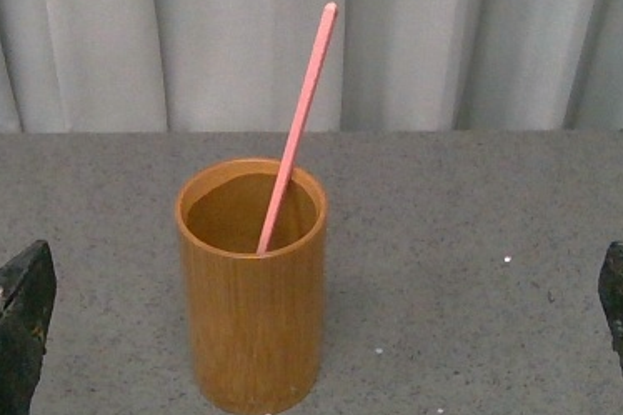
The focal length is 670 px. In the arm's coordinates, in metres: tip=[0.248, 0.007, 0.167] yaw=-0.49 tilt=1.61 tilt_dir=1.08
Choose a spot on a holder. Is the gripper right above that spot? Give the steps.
Holder: at (252, 327)
Where the gripper would land: below the image
Error right in the image ≈ -0.018 m
Error up in the image ≈ 0.173 m
Image right, in the arm's axes = (cos(yaw), sin(yaw)) = (cos(-0.49), sin(-0.49)) = (0.882, -0.471)
Image up, in the arm's axes = (-sin(yaw), cos(yaw)) = (0.471, 0.882)
Move = error right * image right + error up * image up = -0.018 * (0.882, -0.471) + 0.173 * (0.471, 0.882) = (0.066, 0.161) m
Target = tip + move = (0.248, 0.007) + (0.066, 0.161) = (0.314, 0.168) m
Length of the move = sqrt(0.066^2 + 0.161^2) = 0.174 m
Lined up (within 0.02 m)? 0.174 >= 0.02, so no
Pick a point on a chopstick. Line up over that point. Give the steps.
Chopstick: at (297, 127)
Where the gripper would land: below the image
Error right in the image ≈ 0.009 m
Error up in the image ≈ 0.242 m
Image right, in the arm's axes = (cos(yaw), sin(yaw)) = (cos(-0.49), sin(-0.49)) = (0.882, -0.471)
Image up, in the arm's axes = (-sin(yaw), cos(yaw)) = (0.471, 0.882)
Move = error right * image right + error up * image up = 0.009 * (0.882, -0.471) + 0.242 * (0.471, 0.882) = (0.122, 0.209) m
Target = tip + move = (0.248, 0.007) + (0.122, 0.209) = (0.370, 0.216) m
Length of the move = sqrt(0.122^2 + 0.209^2) = 0.242 m
Lined up to begin with (within 0.02 m)? 0.242 >= 0.02, so no
